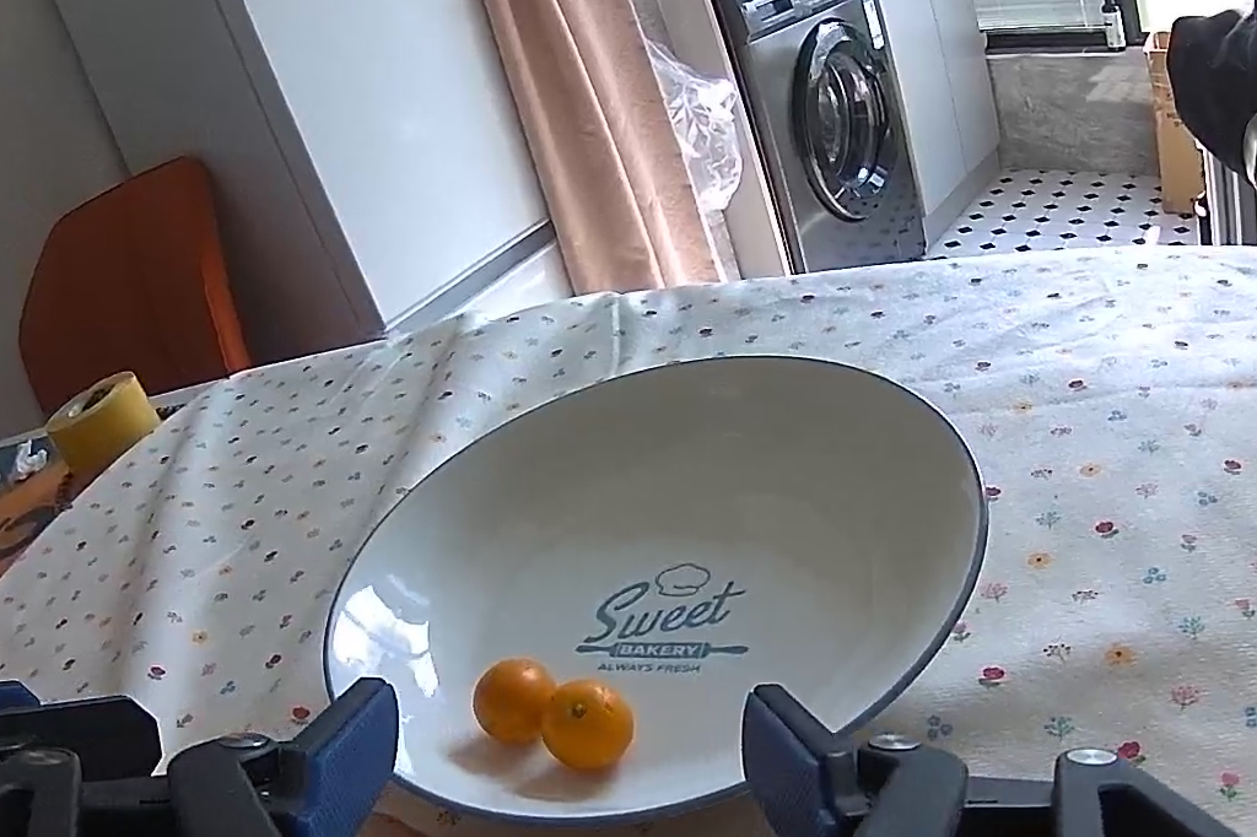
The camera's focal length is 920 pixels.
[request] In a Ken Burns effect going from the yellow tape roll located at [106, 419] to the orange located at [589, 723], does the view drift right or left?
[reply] right
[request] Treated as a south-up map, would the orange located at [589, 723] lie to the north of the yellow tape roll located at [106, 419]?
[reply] yes
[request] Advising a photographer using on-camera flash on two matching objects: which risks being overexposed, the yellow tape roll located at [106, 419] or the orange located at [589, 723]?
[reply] the orange
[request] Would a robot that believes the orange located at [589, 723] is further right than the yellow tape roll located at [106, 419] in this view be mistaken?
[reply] no
